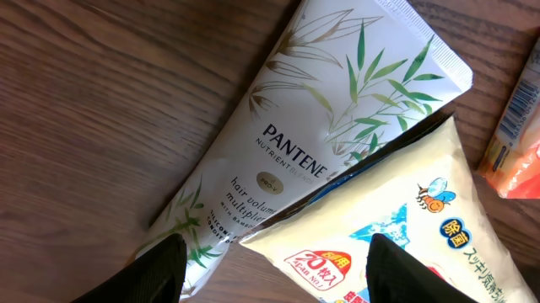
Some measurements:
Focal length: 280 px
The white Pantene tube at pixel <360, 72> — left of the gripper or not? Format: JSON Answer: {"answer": false}
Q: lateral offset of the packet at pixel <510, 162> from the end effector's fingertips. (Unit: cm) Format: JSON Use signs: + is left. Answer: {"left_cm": -11.2}
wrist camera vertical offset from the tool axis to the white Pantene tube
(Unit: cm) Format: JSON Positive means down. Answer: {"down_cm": -5.3}
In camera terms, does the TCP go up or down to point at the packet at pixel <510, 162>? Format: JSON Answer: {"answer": "up"}
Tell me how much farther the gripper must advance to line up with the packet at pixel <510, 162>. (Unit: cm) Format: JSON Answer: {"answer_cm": 4.1}
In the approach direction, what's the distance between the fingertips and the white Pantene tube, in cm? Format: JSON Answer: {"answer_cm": 3.8}
